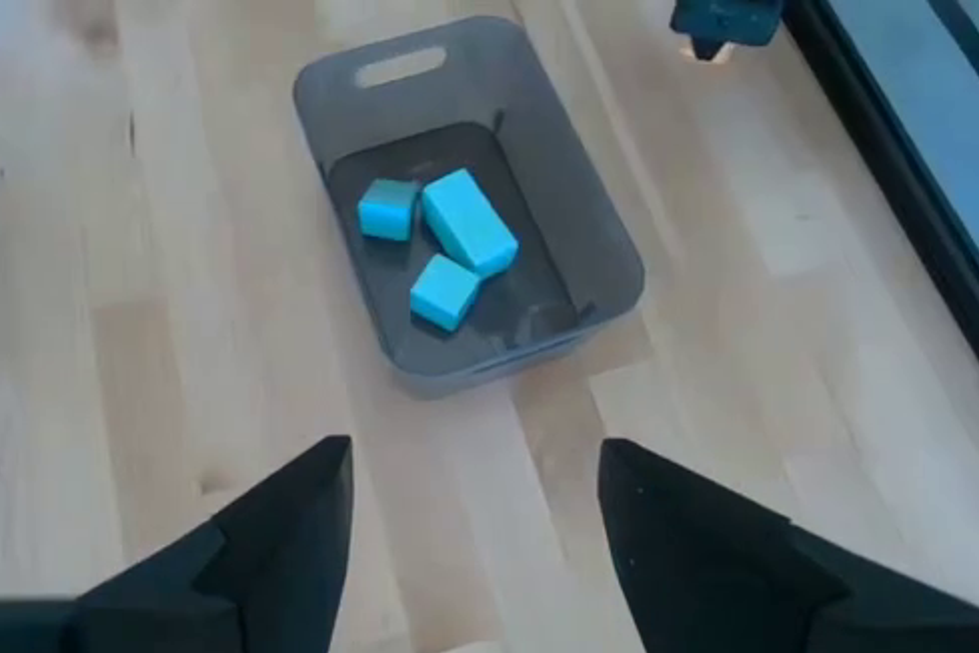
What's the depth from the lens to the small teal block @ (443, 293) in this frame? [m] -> Around 0.377 meters.
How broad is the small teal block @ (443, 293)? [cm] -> Maybe 3.5 centimeters.
